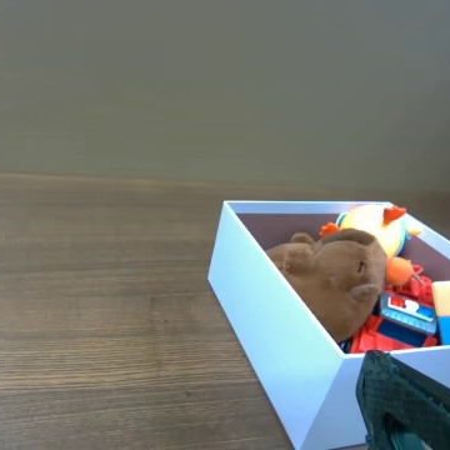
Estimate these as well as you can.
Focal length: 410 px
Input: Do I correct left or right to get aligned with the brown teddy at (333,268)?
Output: right
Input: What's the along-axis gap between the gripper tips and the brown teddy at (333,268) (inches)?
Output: 7.4 inches
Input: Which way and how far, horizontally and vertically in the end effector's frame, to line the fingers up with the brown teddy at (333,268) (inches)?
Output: right 5.0 inches, down 3.5 inches
